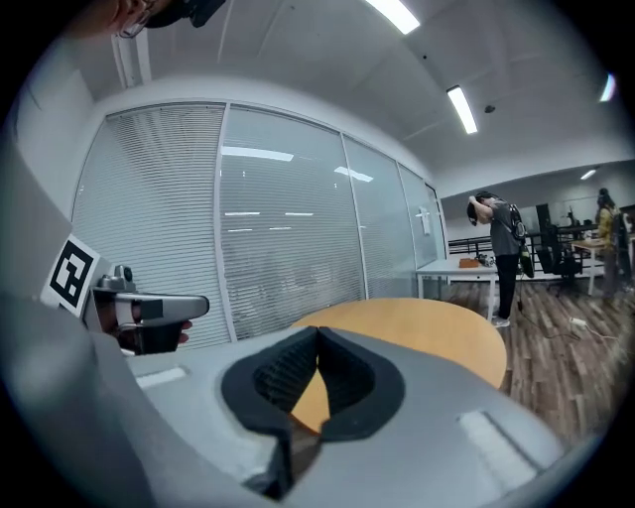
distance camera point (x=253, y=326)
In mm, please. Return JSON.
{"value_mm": 833}

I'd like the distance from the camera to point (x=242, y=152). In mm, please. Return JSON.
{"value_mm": 860}

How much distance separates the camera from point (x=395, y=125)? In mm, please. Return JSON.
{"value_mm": 2246}

